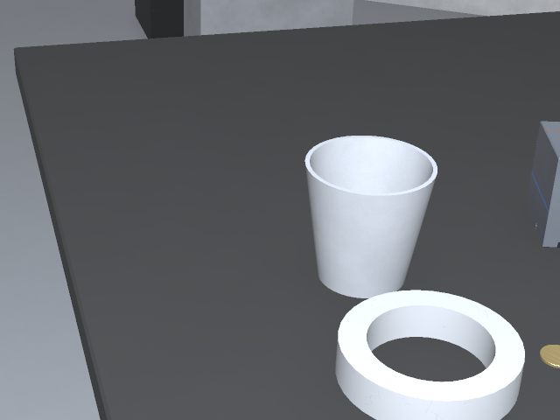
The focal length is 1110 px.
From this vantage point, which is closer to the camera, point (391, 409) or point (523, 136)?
point (391, 409)

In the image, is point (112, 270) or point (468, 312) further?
point (112, 270)

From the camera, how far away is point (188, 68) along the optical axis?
3.508ft

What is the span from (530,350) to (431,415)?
11.1cm

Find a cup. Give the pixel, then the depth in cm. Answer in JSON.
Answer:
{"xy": [367, 223], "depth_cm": 69.5}

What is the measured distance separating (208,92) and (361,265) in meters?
0.358

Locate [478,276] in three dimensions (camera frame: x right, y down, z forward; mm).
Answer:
(136, 46, 763)

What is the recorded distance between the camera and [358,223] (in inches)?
27.41

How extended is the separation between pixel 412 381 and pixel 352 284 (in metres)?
0.121

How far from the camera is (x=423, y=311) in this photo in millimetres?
689

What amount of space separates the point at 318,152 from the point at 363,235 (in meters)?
0.071

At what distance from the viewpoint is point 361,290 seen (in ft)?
2.394

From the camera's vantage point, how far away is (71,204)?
2.717 feet

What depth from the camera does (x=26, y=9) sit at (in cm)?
398.9

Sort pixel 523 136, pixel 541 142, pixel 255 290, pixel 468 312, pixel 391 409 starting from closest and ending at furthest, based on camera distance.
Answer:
pixel 391 409, pixel 468 312, pixel 255 290, pixel 541 142, pixel 523 136

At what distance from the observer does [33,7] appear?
4008 mm

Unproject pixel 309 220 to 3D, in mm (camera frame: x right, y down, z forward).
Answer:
(22, 8, 821)

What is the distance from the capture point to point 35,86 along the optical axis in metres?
1.018
